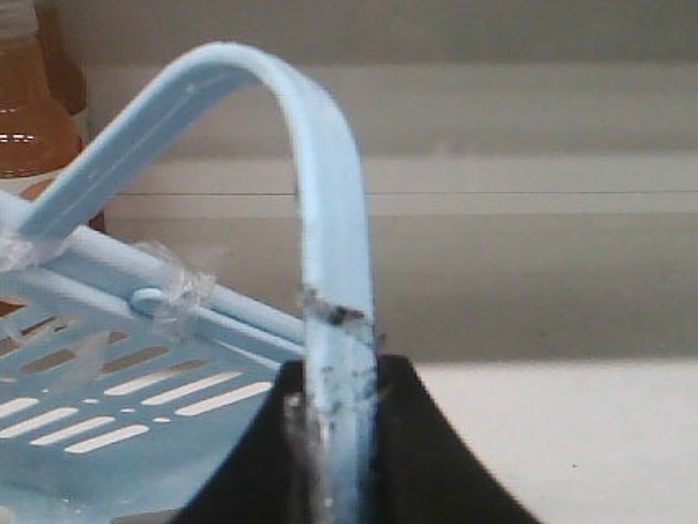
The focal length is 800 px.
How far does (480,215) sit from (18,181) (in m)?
0.333

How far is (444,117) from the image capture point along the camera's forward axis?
619 mm

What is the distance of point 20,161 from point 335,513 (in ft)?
1.155

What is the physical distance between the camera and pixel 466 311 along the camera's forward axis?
49.7cm

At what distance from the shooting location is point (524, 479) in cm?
37.3

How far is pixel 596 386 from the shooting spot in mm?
444

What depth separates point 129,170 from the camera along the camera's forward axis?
14.1 centimetres

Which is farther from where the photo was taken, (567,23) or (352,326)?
(567,23)

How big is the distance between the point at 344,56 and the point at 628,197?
10.26 inches

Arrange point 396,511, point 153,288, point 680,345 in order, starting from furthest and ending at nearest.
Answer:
1. point 680,345
2. point 153,288
3. point 396,511

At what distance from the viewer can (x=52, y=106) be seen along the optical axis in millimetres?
409

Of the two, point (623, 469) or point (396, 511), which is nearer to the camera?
point (396, 511)

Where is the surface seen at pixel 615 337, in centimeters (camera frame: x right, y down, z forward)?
(16.0, 4.5, 48.9)

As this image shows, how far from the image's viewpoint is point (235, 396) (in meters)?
0.238

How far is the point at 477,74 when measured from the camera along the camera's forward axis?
601mm

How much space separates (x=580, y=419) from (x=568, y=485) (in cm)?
5.2

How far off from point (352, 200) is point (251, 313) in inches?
3.69

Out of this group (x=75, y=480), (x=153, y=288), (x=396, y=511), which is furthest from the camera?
(x=75, y=480)

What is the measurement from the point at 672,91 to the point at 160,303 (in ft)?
1.787

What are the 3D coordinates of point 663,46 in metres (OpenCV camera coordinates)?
(0.235, -0.162, 0.596)

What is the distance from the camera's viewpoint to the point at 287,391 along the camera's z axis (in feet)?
0.369

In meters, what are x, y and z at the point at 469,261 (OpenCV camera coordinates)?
(0.082, -0.001, 0.546)
